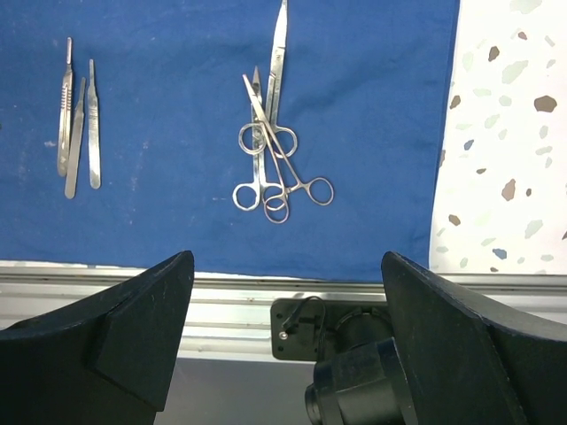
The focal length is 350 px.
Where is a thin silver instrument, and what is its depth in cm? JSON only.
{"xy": [80, 111], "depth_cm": 34.0}
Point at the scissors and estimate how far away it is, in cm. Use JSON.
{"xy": [268, 132], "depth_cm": 32.7}
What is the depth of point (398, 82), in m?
0.308
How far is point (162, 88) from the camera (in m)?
0.327
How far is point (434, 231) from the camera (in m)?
0.346
